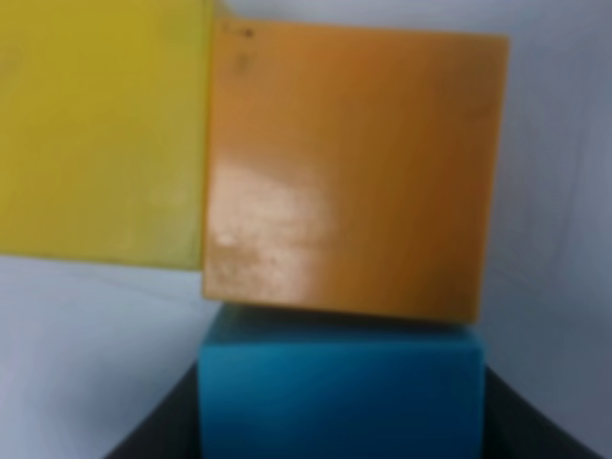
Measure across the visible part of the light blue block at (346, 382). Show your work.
Real size ≈ 4.5 cm
Edges: (197, 382), (484, 382)
Size in the image = 484 - 197 = 287 px
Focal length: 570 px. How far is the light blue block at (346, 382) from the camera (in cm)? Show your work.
Distance = focal length * real size / size in the image = 570 * 4.5 / 287 = 8.9 cm
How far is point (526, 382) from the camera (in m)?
0.12
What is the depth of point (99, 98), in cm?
9.0
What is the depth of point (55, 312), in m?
0.12
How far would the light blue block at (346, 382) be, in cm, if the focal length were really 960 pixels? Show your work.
Distance = focal length * real size / size in the image = 960 * 4.5 / 287 = 15.1 cm
